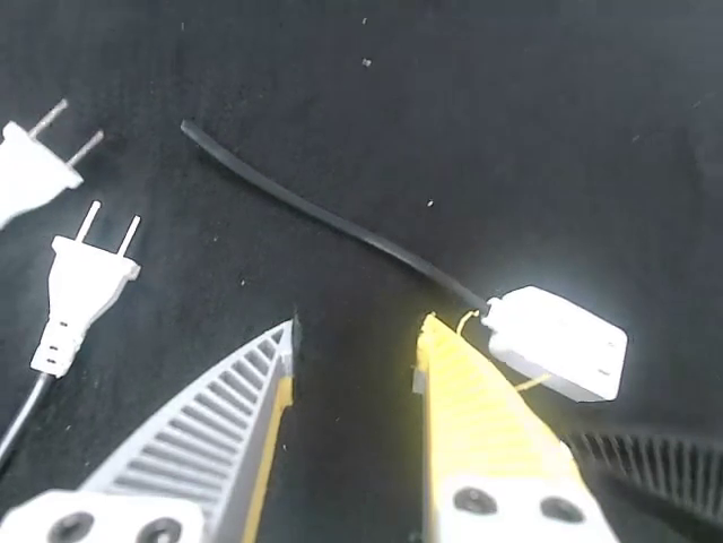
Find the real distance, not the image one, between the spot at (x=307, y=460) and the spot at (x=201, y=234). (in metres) 0.086 m
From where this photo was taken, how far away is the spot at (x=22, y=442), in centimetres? 15.1 cm
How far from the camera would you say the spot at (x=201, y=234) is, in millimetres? 183 mm
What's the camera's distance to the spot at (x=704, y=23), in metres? 0.308 m
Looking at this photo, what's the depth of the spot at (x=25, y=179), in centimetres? 15.8 cm
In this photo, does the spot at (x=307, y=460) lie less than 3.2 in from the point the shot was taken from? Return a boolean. false
